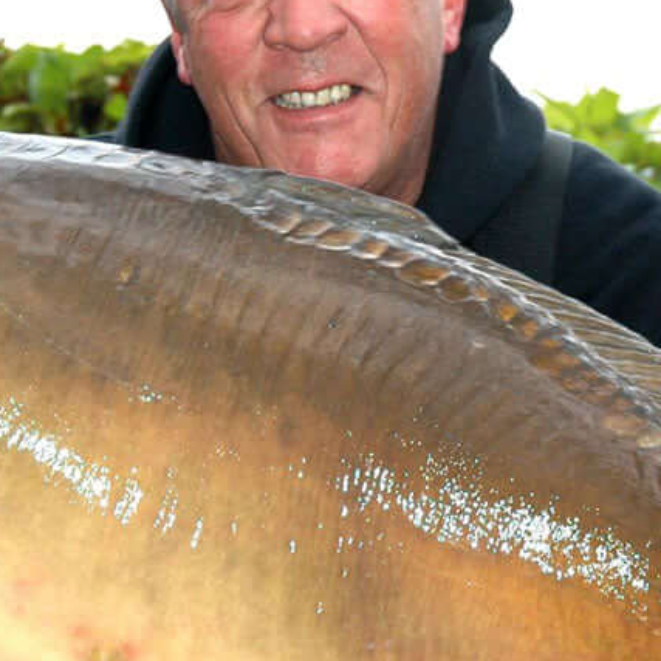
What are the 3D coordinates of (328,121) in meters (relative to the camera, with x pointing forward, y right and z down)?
(2.63, 0.00, -0.28)

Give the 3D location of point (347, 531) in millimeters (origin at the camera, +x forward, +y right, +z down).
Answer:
(1943, 17, 203)

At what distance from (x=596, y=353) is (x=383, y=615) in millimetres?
384

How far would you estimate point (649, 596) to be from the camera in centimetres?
193

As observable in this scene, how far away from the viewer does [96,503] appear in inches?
75.0

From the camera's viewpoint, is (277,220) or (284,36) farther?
(284,36)

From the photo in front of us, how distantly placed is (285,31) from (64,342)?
0.78 metres

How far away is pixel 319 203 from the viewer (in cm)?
210

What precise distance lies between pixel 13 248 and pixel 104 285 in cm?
10

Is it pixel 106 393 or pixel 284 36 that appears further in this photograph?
pixel 284 36

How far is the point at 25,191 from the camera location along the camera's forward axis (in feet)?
6.63

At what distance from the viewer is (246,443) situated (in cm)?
195

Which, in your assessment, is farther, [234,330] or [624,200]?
[624,200]

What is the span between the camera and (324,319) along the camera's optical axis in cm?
201

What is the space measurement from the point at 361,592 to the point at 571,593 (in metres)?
0.21

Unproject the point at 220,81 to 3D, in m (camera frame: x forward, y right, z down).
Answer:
(2.68, -0.15, -0.35)

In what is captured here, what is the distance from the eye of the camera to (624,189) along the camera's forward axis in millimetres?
2801

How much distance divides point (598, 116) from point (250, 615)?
2715 mm

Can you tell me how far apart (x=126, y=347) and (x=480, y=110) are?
0.99 metres

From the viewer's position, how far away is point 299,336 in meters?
2.00

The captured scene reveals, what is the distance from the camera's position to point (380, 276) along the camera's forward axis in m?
2.05
